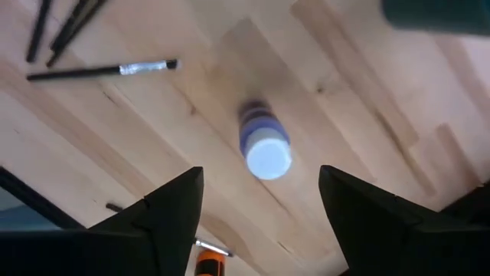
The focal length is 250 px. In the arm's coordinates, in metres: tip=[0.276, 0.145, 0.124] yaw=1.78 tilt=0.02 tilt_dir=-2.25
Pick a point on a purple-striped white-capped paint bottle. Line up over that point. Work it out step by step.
Purple-striped white-capped paint bottle: pixel (264, 137)
Spot straight below the gripper: (263, 148)
Offset right in the picture ≈ 0.000 m
Offset up in the picture ≈ 0.006 m
Picture right, in the arm's axes = (cos(yaw), sin(yaw)) = (cos(1.78), sin(1.78)) = (-0.208, 0.978)
Picture up, in the arm's axes = (-sin(yaw), cos(yaw)) = (-0.978, -0.208)
Move = offset right × picture right + offset up × picture up = 0.000 × (-0.208, 0.978) + 0.006 × (-0.978, -0.208) = (-0.006, -0.001) m
New position = tip + move = (0.276, 0.145) + (-0.006, -0.001) = (0.270, 0.144) m
Length of the move = √((-0.006)² + (-0.001)²) = 0.006 m
Lined up before moving (within 0.02 m)? 0.006 < 0.02, so yes
